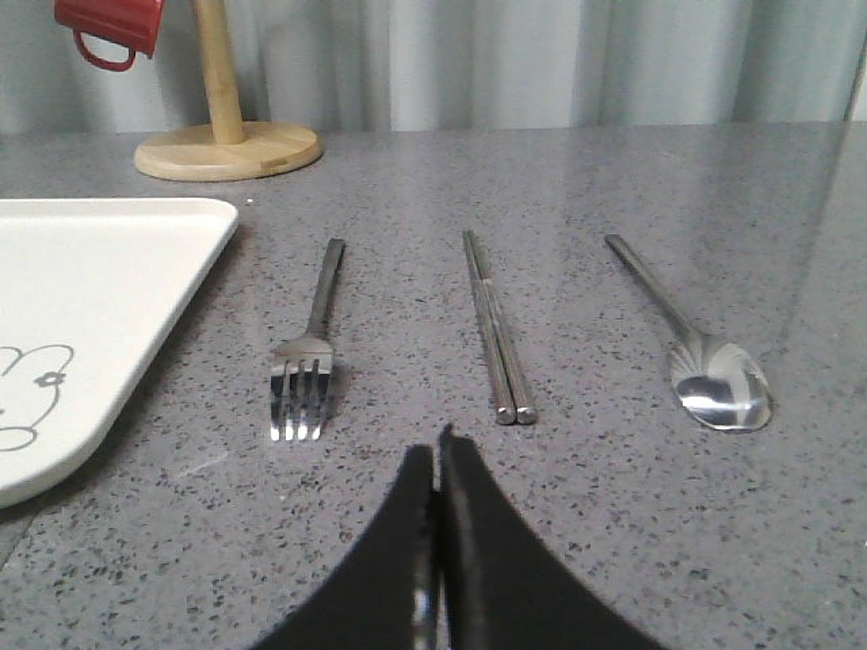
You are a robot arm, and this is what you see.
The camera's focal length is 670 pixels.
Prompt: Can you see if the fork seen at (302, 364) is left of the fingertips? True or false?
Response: True

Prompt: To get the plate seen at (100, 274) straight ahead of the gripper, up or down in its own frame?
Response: Down

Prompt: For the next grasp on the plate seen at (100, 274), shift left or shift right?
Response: Left

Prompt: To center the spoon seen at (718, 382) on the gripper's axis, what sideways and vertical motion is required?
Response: Right: 4.3in / down: 1.9in

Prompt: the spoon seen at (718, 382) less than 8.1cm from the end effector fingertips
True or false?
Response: False

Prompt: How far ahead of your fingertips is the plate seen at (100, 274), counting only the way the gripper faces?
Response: 9.6in

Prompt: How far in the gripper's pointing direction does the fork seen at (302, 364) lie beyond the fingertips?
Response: 5.6in

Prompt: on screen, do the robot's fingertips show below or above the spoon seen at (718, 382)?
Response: Below

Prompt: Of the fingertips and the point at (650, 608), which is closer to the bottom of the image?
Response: The point at (650, 608)

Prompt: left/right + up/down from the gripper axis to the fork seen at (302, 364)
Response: Left: 2.1in / down: 1.7in

